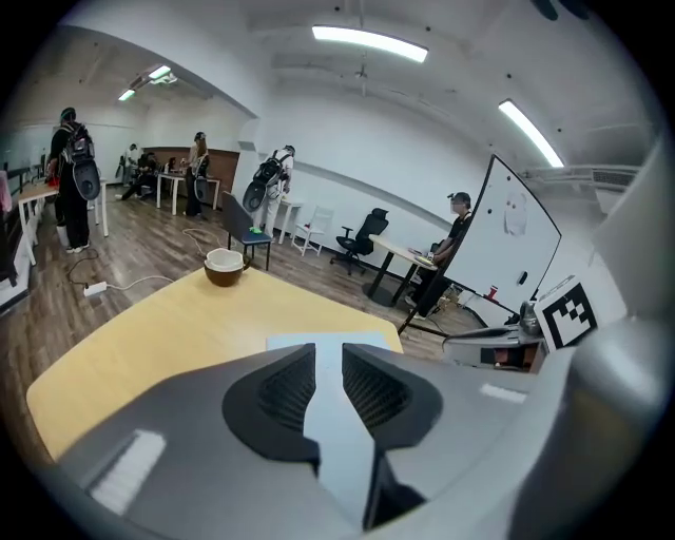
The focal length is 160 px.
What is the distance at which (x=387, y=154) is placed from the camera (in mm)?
2433

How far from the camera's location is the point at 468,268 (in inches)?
36.58

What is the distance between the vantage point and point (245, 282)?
0.420 metres

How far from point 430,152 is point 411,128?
1.860ft

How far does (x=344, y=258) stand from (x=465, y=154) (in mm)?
3225

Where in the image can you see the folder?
[317, 343]

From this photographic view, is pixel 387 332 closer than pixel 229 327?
No

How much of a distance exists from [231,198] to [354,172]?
2260mm

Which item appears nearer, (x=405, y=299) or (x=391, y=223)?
(x=405, y=299)

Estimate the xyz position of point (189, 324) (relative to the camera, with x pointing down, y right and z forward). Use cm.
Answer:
(11.3, -28.1, 23.7)

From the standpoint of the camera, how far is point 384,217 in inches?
104.63

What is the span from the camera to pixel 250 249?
2198 mm

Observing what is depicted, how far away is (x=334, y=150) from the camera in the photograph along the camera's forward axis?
2.528 m

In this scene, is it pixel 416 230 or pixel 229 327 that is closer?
pixel 229 327

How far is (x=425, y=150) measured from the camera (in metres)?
2.283

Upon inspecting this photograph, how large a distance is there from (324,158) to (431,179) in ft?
6.710

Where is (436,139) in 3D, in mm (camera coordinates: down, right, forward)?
(-2359, 1903, 2167)

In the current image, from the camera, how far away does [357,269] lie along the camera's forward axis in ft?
9.756
